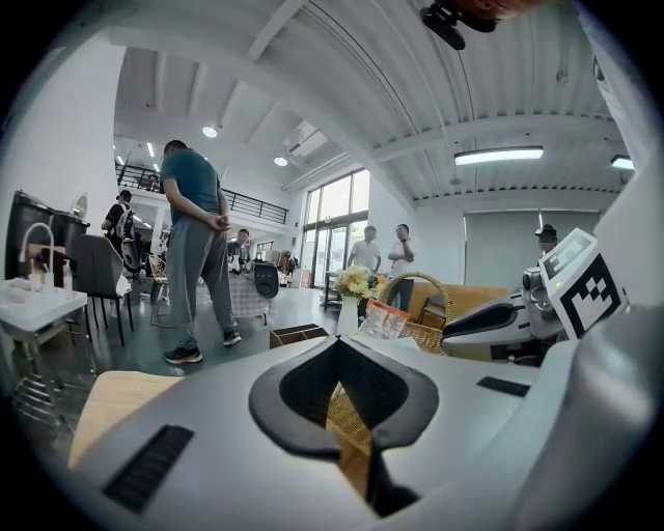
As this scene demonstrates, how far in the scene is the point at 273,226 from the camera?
581.8cm

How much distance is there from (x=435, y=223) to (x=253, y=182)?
609.9 cm

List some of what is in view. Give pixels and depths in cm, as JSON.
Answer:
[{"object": "basket", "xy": [426, 335], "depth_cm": 29.3}]

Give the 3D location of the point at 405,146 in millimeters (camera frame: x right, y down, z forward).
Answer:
(921, -1486, 1654)

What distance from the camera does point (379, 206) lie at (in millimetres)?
3954

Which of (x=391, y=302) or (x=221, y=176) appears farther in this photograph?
(x=221, y=176)

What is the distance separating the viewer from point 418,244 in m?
3.306

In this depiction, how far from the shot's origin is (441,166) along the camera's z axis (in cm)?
204.0

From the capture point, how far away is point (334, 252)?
511.7cm

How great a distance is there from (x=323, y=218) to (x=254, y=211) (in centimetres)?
262.9

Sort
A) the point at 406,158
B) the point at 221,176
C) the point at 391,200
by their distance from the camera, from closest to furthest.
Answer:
the point at 406,158 < the point at 391,200 < the point at 221,176

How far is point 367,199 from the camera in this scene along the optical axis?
4.433 meters

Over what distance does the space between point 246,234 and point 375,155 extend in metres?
2.298

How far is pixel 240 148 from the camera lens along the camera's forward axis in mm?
4428

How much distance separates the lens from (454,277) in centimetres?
281.2

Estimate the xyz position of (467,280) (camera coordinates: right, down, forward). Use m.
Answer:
(2.849, 0.407, 2.739)

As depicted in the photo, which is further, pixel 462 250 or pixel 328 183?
pixel 328 183

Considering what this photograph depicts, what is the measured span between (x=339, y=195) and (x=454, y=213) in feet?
11.642
